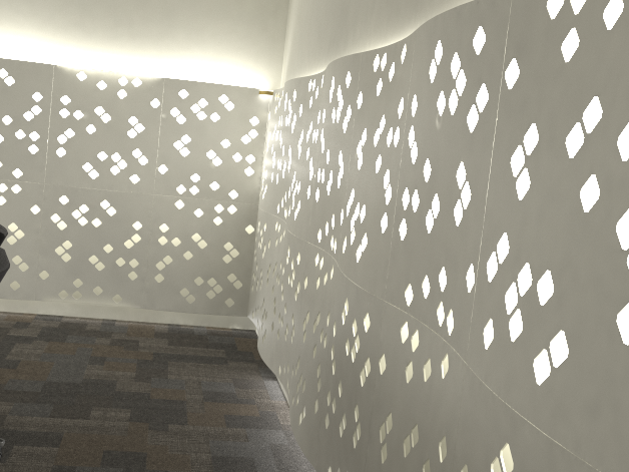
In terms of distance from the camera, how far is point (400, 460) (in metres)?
1.92

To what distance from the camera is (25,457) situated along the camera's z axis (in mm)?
2916

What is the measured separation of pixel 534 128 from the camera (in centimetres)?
155

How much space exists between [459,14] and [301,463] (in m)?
1.91

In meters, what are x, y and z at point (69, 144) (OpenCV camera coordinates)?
(-1.35, -0.50, 4.86)

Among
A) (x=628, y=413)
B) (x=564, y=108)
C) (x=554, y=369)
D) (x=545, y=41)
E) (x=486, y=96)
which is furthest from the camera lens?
(x=486, y=96)

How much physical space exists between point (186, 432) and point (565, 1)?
244 cm

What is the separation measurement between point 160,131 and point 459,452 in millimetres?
3683

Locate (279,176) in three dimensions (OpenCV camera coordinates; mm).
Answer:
(-169, -289, 4331)

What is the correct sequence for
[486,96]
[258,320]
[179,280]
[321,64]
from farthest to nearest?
1. [179,280]
2. [258,320]
3. [321,64]
4. [486,96]

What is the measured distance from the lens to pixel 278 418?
11.9 feet

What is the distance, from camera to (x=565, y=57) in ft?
4.33

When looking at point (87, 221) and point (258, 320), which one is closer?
point (258, 320)

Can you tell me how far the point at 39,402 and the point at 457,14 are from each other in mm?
2480

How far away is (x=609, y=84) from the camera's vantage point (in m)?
1.17

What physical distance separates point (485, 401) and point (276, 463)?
182 cm

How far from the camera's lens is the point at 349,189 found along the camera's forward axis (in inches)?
105

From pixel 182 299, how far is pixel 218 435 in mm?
1795

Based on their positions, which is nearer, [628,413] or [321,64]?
[628,413]

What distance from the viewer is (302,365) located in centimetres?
315

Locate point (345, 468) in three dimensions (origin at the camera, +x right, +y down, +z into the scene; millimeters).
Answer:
(84, 642, 2463)

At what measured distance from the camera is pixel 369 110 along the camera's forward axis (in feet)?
8.35

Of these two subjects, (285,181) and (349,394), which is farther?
(285,181)
